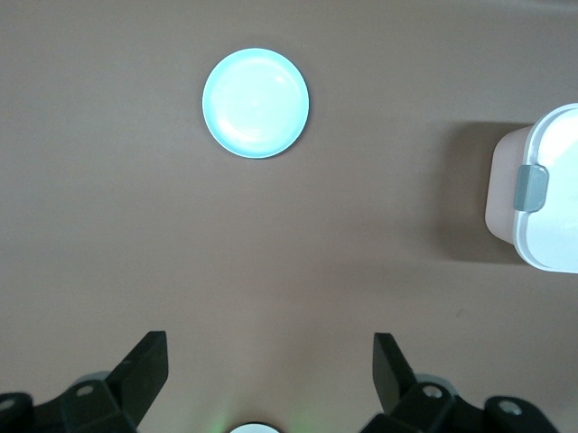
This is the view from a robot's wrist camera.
How far from the camera would you say the point at 39,395 is in m? Return JSON.
Answer: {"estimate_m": 0.710}
From the camera's point of view, is the point at 56,81 more than 0.28 m away? Return JSON.
Answer: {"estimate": true}
What distance separates the point at 61,100 from the camera in m? Return JSON.
Answer: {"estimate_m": 0.624}
